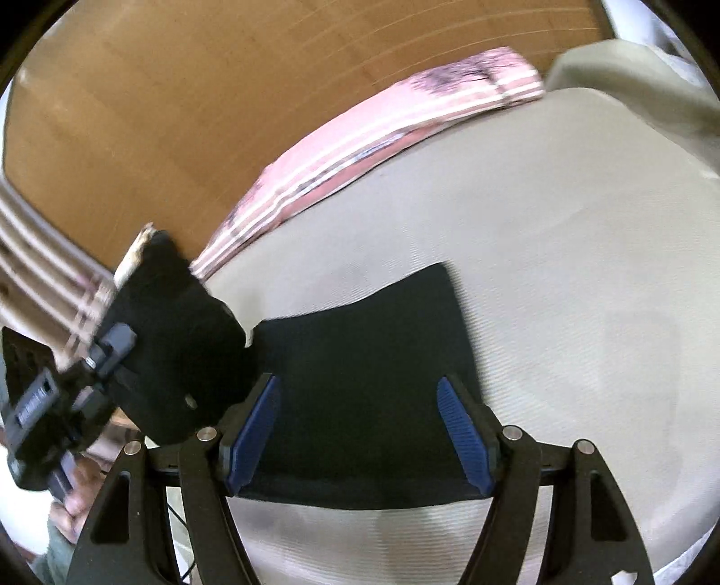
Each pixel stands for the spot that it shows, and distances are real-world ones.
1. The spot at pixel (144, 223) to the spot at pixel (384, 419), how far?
98.3 cm.
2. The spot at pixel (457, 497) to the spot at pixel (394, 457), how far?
6.1 cm.
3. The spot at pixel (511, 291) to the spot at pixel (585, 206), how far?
13.2 cm.
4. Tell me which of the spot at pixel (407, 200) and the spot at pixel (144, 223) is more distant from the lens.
The spot at pixel (144, 223).
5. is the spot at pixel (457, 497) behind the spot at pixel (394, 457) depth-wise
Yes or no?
No.
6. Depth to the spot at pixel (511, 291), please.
21.3 cm.
